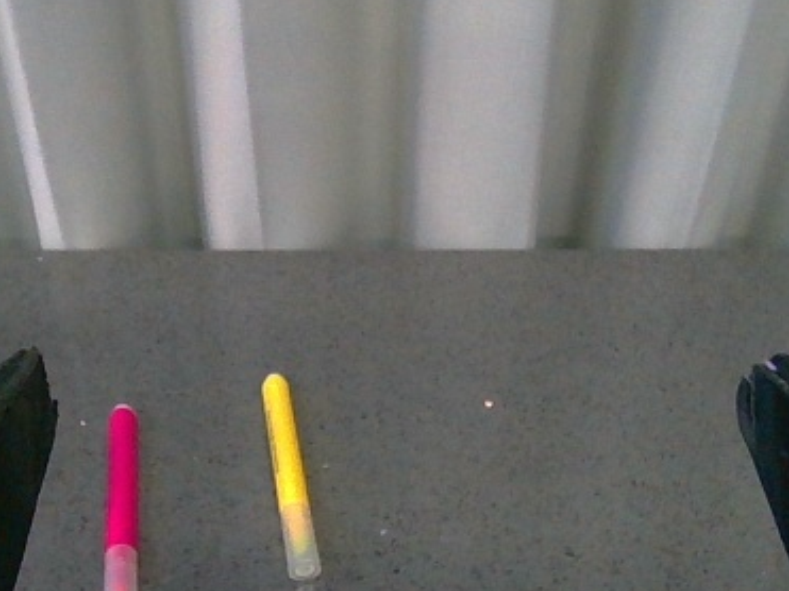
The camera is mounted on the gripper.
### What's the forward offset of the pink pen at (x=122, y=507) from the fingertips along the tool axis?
Around 213 millimetres

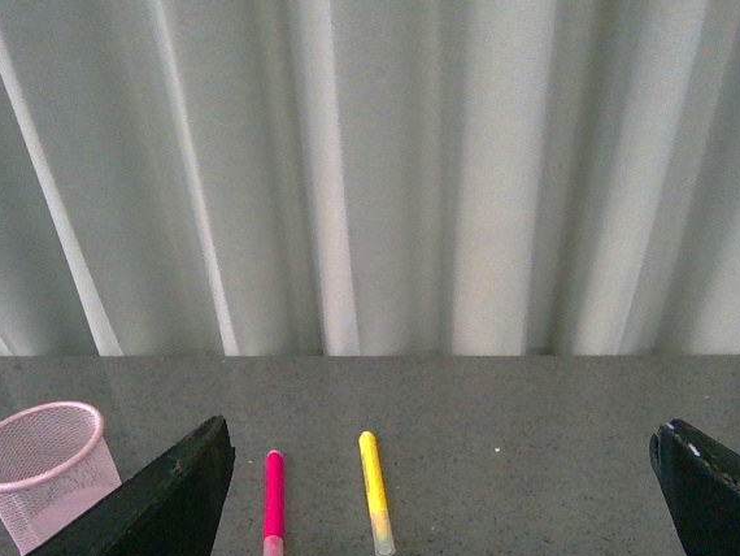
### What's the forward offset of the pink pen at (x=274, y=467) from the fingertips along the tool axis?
Around 265 millimetres

